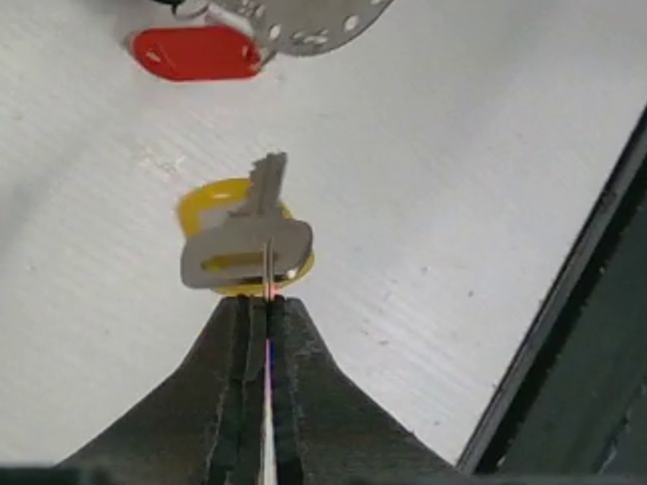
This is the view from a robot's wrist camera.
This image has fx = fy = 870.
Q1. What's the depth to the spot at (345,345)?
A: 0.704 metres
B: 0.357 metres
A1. B

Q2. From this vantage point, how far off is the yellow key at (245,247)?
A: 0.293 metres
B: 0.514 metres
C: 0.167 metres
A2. C

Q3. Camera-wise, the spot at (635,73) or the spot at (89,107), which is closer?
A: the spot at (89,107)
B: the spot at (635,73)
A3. A

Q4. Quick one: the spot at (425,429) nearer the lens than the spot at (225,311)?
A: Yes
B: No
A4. B

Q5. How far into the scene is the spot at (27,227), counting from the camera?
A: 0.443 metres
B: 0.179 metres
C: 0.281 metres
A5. C

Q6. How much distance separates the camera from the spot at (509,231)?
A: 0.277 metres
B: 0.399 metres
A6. B

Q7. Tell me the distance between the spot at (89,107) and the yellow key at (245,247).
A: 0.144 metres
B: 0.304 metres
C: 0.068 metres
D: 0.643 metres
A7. A

